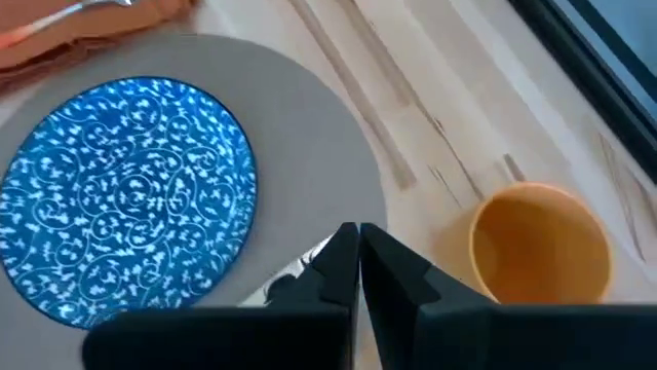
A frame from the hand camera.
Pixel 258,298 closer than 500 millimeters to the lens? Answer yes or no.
yes
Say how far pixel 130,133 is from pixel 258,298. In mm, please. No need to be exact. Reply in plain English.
From pixel 130,133 to pixel 258,298 it is 183 millimeters.
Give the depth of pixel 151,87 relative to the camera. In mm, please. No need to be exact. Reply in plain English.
The range from the camera to pixel 151,87 is 301 millimeters.
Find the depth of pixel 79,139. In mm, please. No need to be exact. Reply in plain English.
Pixel 79,139 has a depth from the camera of 292 millimeters.
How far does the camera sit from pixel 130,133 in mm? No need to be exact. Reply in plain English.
Pixel 130,133 appears at a camera distance of 294 millimeters.
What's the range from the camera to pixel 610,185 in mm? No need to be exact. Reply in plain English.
Seen from the camera, pixel 610,185 lies at a depth of 288 millimeters.
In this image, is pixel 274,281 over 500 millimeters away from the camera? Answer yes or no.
no
